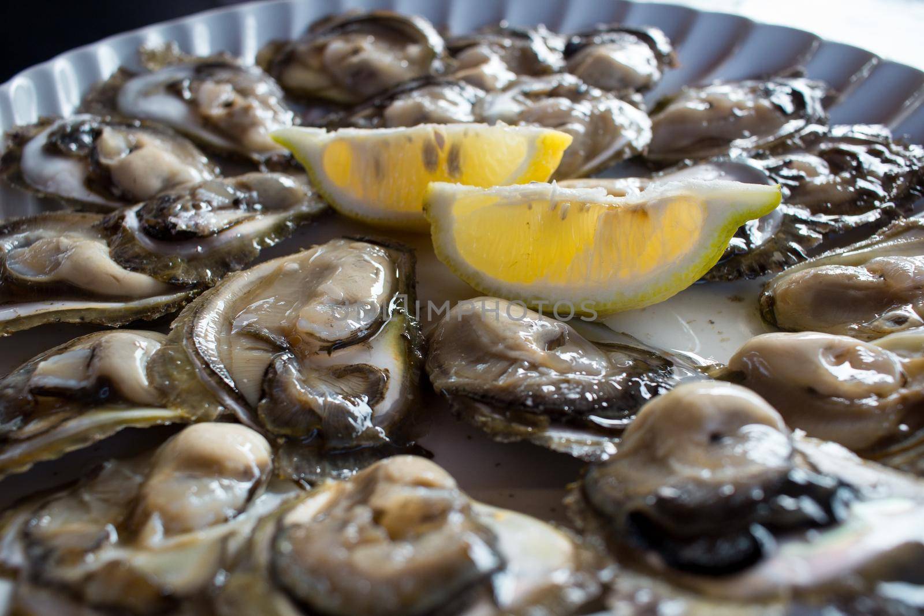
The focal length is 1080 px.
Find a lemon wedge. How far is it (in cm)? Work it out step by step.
Location: (589, 238)
Opposite edges: (433, 246), (777, 202)
Size in the image = √((777 - 433)² + (246 - 202)²) = 347 px
Real size ≈ 7.8 cm
Distance from the camera = focal length · real size / size in the image = 1080 · 7.8 / 347 = 24.3 cm
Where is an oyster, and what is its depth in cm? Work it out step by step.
Location: (545, 377)
Opposite edges: (429, 353), (702, 377)
Size in the image = √((702 - 429)² + (377 - 353)²) = 274 px
Real size ≈ 5.6 cm
Distance from the camera = focal length · real size / size in the image = 1080 · 5.6 / 274 = 22.1 cm
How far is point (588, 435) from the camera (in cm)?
20.8
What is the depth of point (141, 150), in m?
0.291
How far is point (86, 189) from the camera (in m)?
0.291
